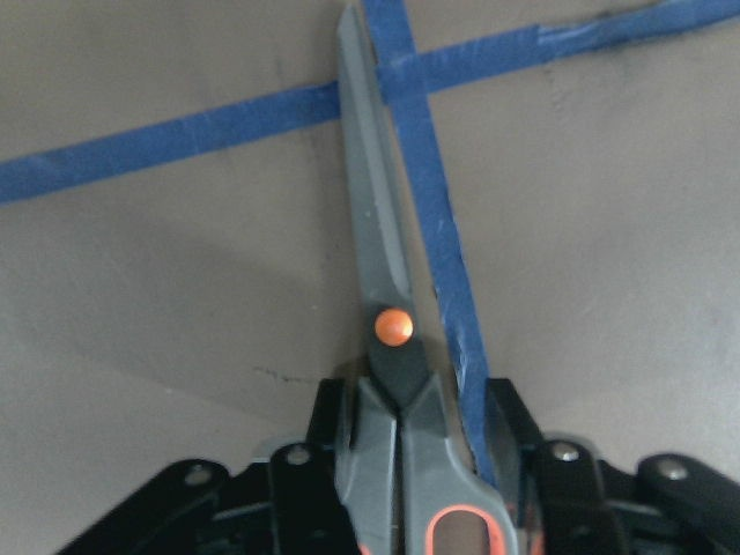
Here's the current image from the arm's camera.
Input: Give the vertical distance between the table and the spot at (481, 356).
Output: Its height is 0.0 centimeters.
